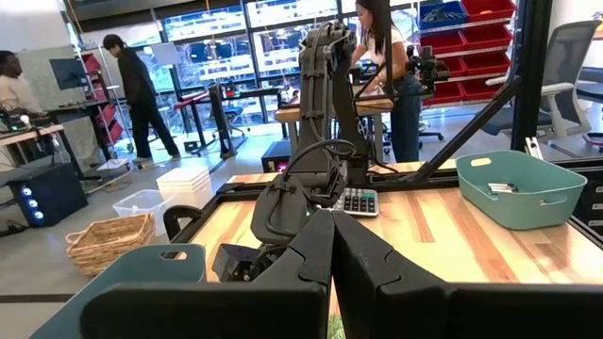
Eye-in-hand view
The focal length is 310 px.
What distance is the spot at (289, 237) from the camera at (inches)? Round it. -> About 12 inches.
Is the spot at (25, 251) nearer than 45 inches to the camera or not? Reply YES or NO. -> NO.
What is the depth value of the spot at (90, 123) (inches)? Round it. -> About 160 inches.
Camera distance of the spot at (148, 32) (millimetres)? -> About 4458 millimetres.
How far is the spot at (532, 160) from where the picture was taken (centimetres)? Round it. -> About 60 centimetres.
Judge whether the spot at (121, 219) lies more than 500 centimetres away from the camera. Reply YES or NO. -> NO.
